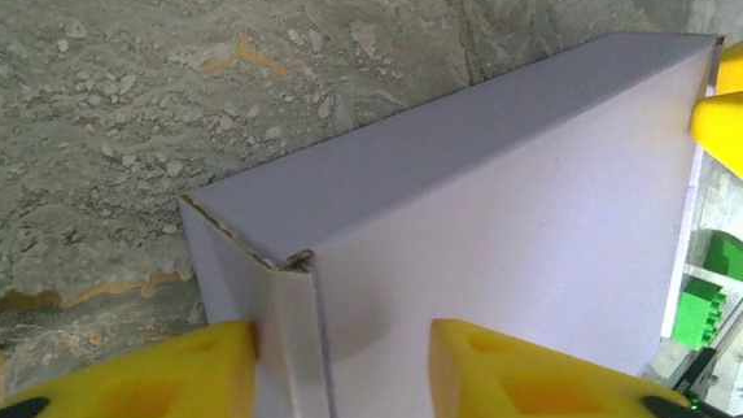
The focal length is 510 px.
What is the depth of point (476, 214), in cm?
10.9
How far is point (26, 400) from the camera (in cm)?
6.3
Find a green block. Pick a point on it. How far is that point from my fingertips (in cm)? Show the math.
Where the fingertips would meet: at (341, 349), depth: about 9.3 cm
Green block: at (700, 300), depth: about 40.2 cm
Ahead = object depth - fingertip depth = 40.2 - 9.3 = 30.9 cm
Right of the fingertips: about 29.1 cm
Down from the fingertips: about 7.9 cm
Straight-line distance = sqrt(ahead^2 + right^2 + down^2) = sqrt(30.9^2 + 29.1^2 + 7.9^2) = 43.2 cm
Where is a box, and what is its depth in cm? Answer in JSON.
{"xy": [514, 205], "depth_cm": 11.9}
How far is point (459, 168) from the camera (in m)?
0.11
